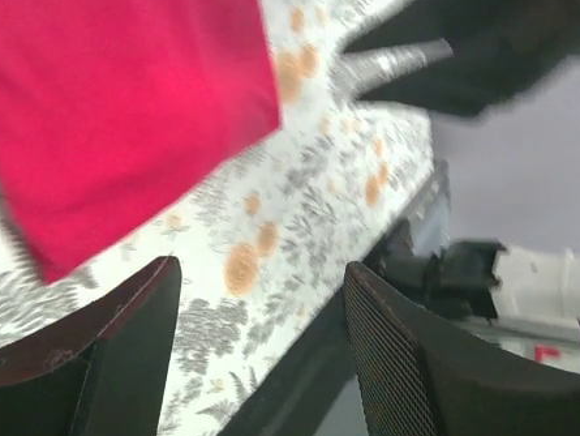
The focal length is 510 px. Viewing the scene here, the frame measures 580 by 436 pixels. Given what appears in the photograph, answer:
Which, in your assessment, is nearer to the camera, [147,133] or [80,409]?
[80,409]

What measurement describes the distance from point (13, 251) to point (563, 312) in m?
0.499

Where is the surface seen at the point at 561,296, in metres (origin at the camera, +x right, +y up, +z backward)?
(0.267, -0.078, -0.517)

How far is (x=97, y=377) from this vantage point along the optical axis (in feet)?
0.260

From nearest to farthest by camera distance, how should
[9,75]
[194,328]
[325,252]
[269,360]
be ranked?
[9,75] → [194,328] → [269,360] → [325,252]

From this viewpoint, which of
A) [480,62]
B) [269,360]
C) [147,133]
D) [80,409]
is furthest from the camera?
[269,360]

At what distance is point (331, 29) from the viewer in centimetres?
51.1

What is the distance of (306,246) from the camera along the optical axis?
1.642ft

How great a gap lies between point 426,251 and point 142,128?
24.35 inches

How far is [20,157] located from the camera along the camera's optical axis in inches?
9.13

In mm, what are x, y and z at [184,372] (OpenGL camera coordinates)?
(-76, -111, -366)

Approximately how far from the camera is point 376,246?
0.647 metres

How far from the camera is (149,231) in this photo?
1.075 ft

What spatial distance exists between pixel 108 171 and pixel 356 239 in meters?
0.375

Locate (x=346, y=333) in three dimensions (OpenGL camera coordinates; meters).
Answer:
(0.064, -0.132, -0.592)

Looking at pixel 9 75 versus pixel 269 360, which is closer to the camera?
pixel 9 75

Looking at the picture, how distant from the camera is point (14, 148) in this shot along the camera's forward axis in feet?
0.751

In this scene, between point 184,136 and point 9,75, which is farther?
point 184,136

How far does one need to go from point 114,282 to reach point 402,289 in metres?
0.404

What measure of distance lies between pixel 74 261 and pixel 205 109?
0.394 ft

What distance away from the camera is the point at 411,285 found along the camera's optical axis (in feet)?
2.023

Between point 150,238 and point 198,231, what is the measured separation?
0.047m

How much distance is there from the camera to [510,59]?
0.822 feet
